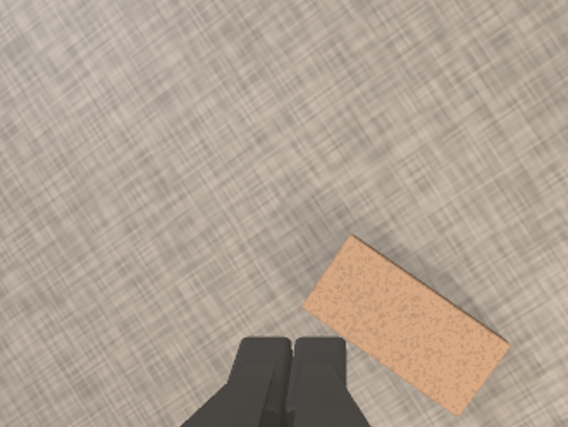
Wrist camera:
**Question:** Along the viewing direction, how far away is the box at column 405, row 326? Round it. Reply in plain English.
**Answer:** The box at column 405, row 326 sits 11 inches from the camera.

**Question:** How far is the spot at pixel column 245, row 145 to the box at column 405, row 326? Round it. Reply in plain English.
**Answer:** The Euclidean distance from the spot at pixel column 245, row 145 to the box at column 405, row 326 measures 6 inches.

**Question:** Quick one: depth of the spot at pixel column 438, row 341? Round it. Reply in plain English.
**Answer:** The depth of the spot at pixel column 438, row 341 is 11 inches.

